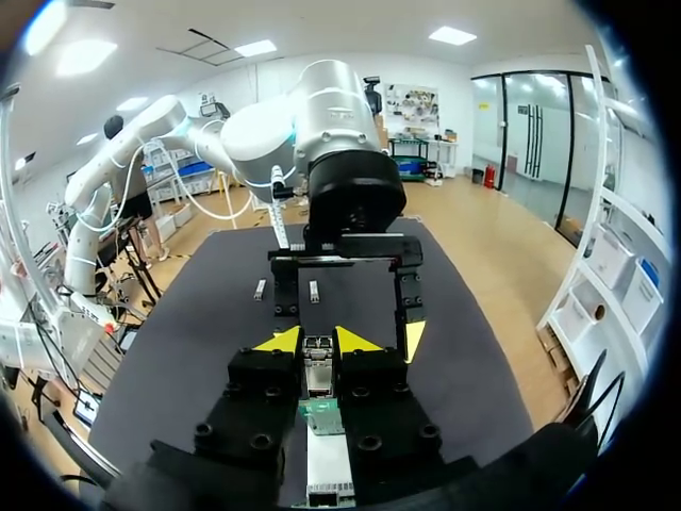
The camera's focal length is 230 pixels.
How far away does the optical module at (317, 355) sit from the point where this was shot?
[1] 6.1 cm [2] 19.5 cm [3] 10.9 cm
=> [3] 10.9 cm
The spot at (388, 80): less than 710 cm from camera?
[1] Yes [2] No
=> [1] Yes
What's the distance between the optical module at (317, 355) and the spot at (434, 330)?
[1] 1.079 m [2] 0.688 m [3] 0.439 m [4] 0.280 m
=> [4] 0.280 m
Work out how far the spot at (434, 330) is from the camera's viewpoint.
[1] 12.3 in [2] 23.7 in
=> [1] 12.3 in
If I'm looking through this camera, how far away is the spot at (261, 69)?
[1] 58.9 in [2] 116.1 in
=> [2] 116.1 in
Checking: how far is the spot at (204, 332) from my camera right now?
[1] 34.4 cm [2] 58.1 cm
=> [1] 34.4 cm
